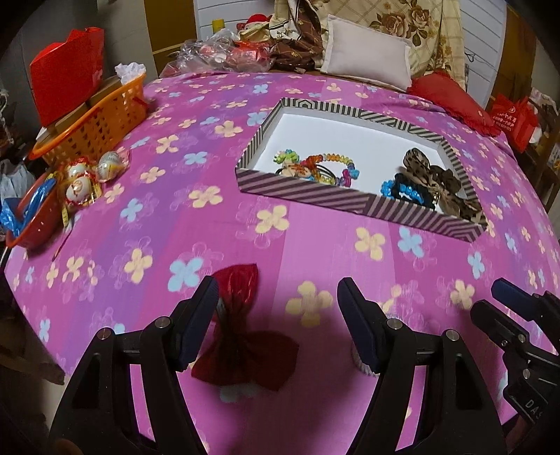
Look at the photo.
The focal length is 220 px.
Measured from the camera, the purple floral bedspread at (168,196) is 10.1 in away.
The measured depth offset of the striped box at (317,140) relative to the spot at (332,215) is 3.3 in.
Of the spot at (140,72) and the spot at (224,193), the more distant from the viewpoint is the spot at (140,72).
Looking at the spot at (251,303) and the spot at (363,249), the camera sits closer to the spot at (251,303).
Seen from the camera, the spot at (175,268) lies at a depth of 7.8 in.
